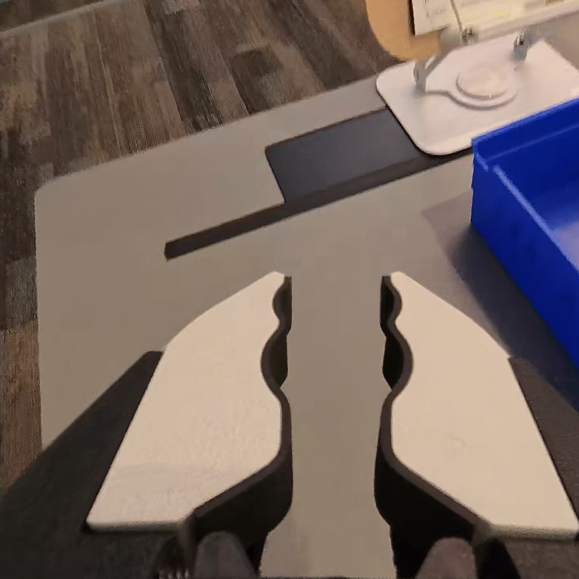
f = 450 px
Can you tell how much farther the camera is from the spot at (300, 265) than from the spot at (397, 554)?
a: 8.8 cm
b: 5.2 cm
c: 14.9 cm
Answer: c
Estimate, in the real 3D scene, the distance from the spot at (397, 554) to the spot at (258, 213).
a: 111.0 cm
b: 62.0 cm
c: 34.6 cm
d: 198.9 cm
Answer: c
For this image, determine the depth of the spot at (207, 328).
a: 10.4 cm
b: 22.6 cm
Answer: a
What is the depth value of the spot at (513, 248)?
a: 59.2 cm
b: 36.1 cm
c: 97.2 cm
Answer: b
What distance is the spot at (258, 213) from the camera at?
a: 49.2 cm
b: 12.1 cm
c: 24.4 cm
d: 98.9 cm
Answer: a
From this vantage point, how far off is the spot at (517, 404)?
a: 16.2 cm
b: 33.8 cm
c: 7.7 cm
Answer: c
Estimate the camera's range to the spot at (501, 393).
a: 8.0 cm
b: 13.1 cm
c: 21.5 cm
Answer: a
